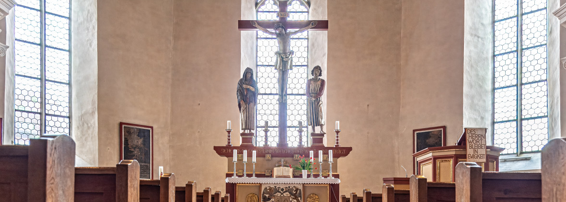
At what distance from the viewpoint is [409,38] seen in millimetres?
13480

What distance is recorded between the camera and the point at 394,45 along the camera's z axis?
13.7 m

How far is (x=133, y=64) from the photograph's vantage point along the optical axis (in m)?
12.9

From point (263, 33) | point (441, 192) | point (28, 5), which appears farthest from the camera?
point (263, 33)

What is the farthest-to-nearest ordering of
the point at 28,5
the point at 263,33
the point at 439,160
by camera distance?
the point at 263,33 > the point at 28,5 > the point at 439,160

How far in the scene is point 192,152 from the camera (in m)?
13.4

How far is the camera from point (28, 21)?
1202cm

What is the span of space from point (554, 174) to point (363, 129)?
34.5ft

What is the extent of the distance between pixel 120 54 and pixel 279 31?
3710 mm

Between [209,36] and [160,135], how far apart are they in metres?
2.56

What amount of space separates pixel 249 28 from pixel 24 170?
29.3ft

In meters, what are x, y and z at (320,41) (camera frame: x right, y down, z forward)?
(0.91, -1.45, 14.19)

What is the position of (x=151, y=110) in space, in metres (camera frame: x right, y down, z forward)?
(-2.96, 0.21, 13.20)

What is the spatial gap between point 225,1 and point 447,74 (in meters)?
5.40

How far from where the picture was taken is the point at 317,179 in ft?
29.8

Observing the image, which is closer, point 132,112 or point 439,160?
point 439,160

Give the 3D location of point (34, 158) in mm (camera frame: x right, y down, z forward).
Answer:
(-1213, 280, 2886)

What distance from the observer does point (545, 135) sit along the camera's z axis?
11.6m

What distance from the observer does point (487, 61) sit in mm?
12902

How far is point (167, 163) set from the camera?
43.8 feet

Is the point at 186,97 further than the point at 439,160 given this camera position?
Yes

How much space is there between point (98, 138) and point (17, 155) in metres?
9.55

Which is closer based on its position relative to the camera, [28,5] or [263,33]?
[28,5]
